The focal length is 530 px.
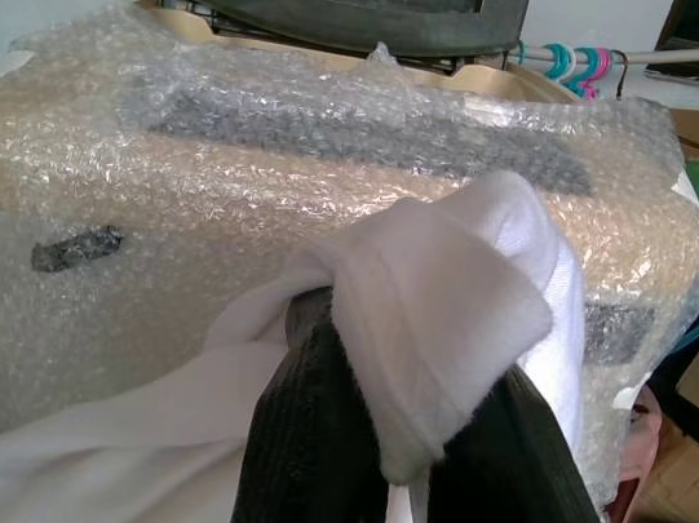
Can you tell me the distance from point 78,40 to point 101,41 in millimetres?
15

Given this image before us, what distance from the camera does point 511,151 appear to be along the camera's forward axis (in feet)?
1.07

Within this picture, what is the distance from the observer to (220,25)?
52.9 centimetres

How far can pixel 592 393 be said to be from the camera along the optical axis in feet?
1.10

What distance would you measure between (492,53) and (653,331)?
0.37 metres

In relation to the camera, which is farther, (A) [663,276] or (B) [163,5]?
(B) [163,5]

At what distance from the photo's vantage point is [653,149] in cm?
36.0

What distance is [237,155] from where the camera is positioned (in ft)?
0.91

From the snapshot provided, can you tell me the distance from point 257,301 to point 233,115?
21.0cm

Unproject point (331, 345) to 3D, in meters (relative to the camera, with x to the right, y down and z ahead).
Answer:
(-0.002, 0.010, 0.063)

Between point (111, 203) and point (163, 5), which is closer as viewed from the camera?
point (111, 203)

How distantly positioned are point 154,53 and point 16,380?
0.22 metres

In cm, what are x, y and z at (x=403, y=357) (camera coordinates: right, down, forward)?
(0.6, 1.1, 6.0)

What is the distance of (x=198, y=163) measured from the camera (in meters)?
0.27

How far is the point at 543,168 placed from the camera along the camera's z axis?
31.8 centimetres

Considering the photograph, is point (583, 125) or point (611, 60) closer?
point (583, 125)

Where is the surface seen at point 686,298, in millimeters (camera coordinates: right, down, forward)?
(202, 22, 317)

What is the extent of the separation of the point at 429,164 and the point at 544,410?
0.25 m

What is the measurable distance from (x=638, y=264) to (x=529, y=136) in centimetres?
10.4

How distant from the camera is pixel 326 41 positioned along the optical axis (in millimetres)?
546

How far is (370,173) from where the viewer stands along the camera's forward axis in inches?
11.33
